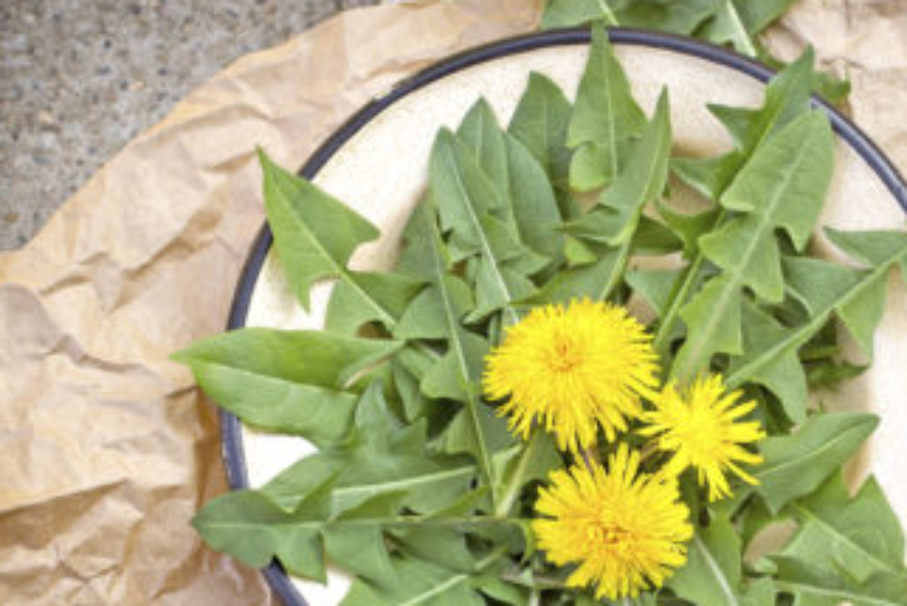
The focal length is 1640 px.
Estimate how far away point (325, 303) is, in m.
0.424
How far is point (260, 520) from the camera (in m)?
0.401
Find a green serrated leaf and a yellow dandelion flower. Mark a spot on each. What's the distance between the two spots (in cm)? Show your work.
Green serrated leaf: at (283, 379), depth ≈ 40.8 cm
Yellow dandelion flower: at (573, 373), depth ≈ 39.1 cm
Gap across the image ≈ 7.3 cm
Depth gap = 40.8 − 39.1 = 1.7 cm
Straight-line distance = √(gap across the image² + depth gap²) = √(7.3² + 1.7²) = 7.5 cm
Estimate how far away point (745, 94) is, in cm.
42.4
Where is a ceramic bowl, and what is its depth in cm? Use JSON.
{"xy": [888, 387], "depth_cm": 42.2}
